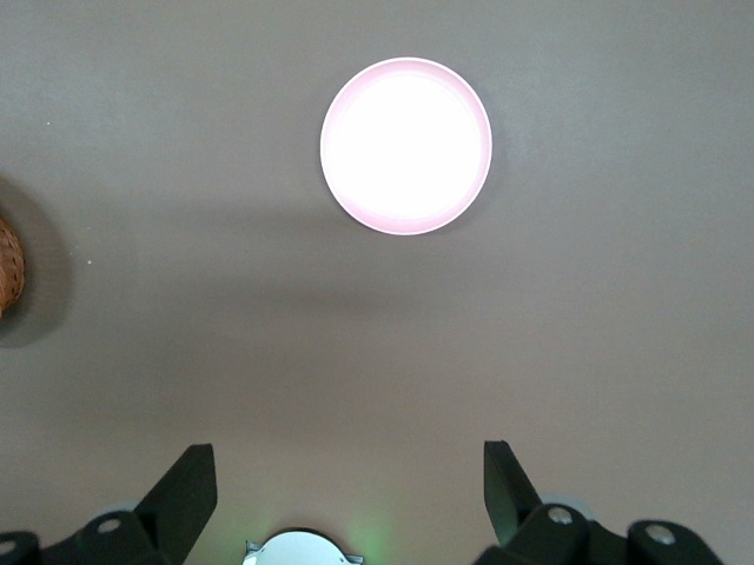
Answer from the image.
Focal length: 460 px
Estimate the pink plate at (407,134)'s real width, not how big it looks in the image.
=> 19.7 centimetres
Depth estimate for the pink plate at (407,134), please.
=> 53.3 centimetres
